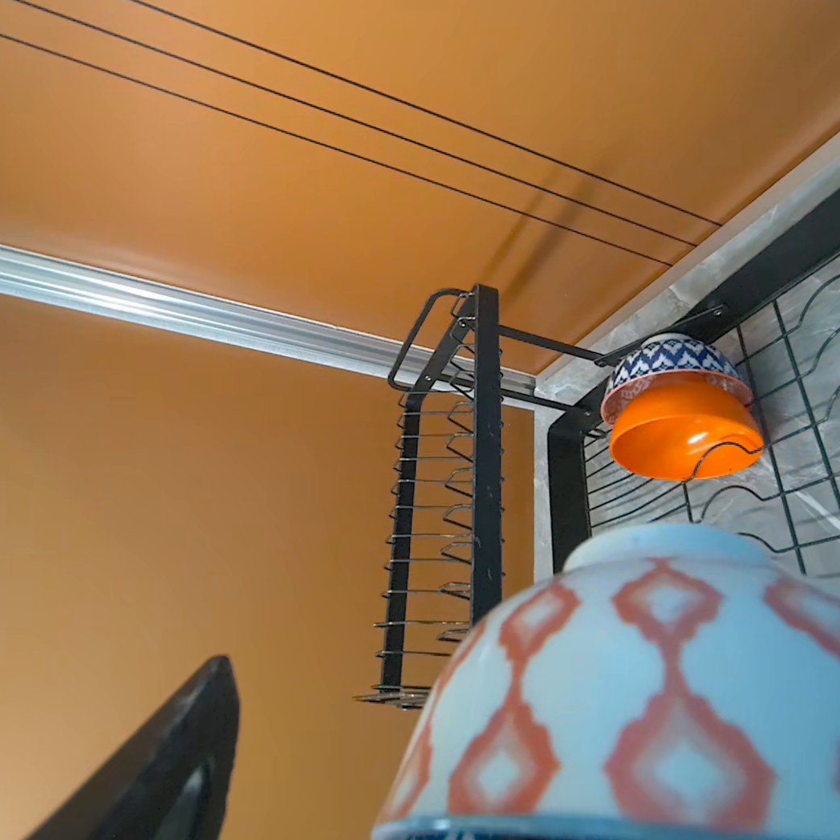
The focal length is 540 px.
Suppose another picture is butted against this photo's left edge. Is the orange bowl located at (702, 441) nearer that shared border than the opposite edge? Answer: no
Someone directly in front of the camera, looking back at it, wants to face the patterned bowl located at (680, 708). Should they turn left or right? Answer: left
